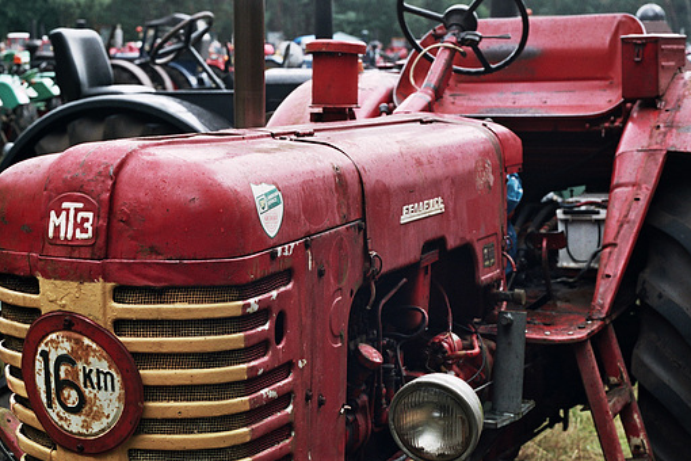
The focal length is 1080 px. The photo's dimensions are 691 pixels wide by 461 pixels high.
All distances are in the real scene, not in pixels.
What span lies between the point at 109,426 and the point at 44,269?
0.34 m

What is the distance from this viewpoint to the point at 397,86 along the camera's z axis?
4191mm

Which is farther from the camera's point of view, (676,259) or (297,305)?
(676,259)

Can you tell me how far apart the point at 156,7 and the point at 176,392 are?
49234 mm

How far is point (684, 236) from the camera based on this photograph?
3.36m

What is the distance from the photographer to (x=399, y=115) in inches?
133

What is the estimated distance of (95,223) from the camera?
6.75 feet

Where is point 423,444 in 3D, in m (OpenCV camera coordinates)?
(0.17, 0.46, 2.36)

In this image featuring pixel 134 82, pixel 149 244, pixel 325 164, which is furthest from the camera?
pixel 134 82

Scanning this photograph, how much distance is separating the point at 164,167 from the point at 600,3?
49562 millimetres

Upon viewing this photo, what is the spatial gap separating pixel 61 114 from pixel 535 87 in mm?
2862

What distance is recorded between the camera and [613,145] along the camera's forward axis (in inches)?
159

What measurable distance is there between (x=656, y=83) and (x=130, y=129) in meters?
2.99

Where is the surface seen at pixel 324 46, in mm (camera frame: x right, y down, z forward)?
(-63, -554, 3241)

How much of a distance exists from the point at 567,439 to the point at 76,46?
3.94 meters

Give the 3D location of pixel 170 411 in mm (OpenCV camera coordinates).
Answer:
(-338, 349, 2073)

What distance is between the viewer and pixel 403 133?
9.62ft

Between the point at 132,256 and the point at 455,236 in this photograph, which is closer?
the point at 132,256

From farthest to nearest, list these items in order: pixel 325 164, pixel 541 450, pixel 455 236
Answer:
pixel 541 450
pixel 455 236
pixel 325 164

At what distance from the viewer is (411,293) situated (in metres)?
2.82

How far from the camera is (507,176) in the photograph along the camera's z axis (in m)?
3.35

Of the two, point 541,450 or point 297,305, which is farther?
point 541,450

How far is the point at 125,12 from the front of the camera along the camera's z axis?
49375 mm
